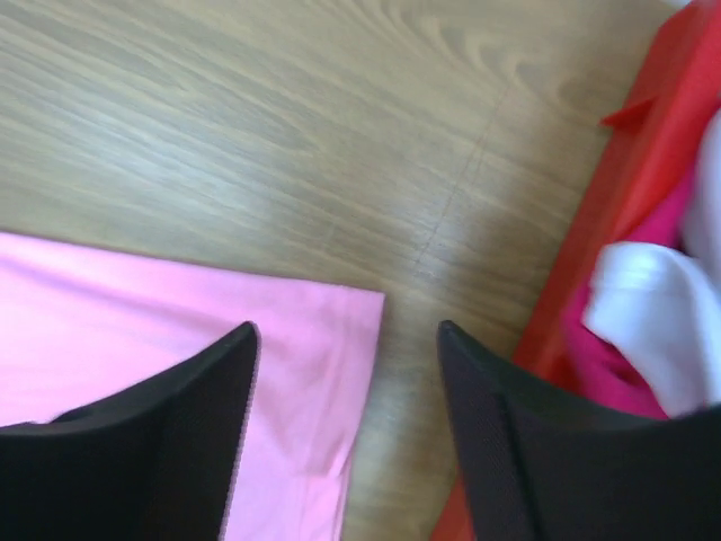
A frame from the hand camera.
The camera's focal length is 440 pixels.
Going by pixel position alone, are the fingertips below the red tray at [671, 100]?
yes

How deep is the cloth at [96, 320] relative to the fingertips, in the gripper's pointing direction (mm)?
45 mm

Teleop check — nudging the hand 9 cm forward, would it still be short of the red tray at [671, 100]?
no

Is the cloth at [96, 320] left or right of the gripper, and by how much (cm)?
12.9 cm left

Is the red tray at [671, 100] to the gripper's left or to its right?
right

